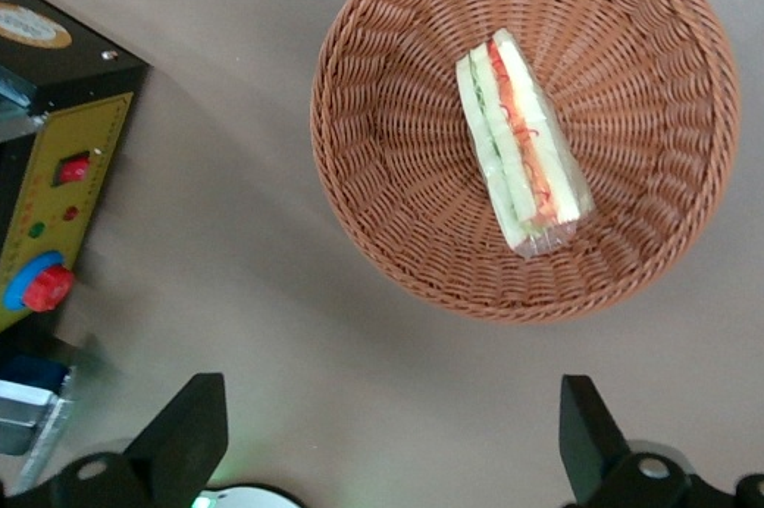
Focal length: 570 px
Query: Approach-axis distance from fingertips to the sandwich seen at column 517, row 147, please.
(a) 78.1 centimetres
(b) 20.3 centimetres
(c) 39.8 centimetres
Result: (b) 20.3 centimetres
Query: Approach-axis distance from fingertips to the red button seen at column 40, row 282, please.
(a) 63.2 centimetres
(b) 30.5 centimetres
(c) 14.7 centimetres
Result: (b) 30.5 centimetres
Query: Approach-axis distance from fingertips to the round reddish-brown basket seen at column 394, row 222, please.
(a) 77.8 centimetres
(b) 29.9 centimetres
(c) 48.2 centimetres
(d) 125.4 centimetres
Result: (b) 29.9 centimetres
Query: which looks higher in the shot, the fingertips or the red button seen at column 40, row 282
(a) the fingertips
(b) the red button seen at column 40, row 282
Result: (b) the red button seen at column 40, row 282
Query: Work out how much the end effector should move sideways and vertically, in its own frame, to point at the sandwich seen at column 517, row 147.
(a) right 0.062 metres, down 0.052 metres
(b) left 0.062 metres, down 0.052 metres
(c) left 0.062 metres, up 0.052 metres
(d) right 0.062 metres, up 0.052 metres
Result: (d) right 0.062 metres, up 0.052 metres
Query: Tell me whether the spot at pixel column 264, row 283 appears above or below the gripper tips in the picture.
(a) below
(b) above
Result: (b) above
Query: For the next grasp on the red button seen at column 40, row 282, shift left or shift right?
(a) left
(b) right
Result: (a) left
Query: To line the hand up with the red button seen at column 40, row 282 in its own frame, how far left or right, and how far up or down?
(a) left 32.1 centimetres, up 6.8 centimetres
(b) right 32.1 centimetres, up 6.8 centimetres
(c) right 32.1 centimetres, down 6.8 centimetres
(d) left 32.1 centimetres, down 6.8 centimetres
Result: (d) left 32.1 centimetres, down 6.8 centimetres
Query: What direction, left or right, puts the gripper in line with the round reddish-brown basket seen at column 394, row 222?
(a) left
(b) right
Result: (a) left
